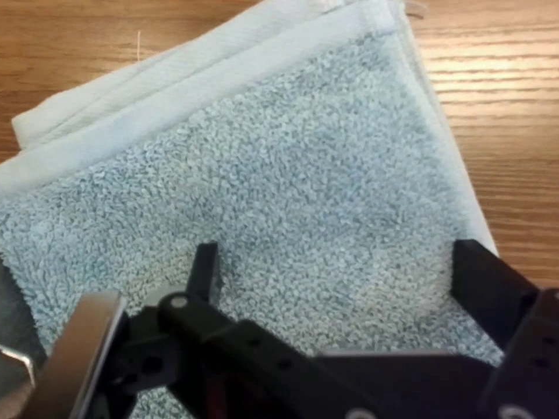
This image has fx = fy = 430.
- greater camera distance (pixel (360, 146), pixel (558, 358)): pixel (360, 146)
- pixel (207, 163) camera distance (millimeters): 164
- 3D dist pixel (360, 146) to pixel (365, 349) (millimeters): 78
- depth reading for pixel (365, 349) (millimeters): 165
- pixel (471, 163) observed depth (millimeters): 171
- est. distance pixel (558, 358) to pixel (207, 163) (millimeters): 123
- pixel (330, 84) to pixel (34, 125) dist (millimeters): 125
